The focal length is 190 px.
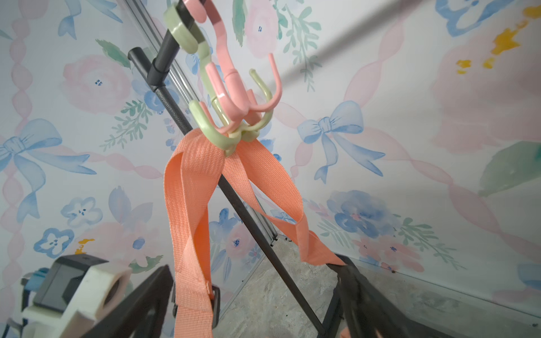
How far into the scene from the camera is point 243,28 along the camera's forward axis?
0.40m

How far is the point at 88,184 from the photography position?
470 mm

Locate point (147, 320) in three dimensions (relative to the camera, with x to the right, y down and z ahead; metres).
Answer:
(-0.046, 0.058, 0.078)

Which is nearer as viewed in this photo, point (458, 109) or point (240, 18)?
point (458, 109)

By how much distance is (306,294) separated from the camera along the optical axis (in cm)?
52.4

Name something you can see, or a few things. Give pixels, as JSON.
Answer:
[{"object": "pink plastic hook", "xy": [234, 82]}, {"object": "pale green plastic hook", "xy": [210, 129]}]

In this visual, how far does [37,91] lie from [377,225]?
2.707 feet

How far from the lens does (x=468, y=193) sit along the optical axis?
0.958ft

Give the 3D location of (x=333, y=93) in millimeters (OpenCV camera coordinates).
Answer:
(138, -131, 348)

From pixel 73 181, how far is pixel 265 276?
0.59 metres

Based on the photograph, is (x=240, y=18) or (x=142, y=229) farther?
(x=142, y=229)

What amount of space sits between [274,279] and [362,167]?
43.8cm

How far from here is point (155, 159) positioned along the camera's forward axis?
0.57m

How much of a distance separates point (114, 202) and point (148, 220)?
3.76 inches

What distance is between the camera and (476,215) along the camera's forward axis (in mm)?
299

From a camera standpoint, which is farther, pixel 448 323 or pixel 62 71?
pixel 62 71

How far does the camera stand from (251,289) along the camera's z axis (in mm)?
630

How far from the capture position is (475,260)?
1.094ft
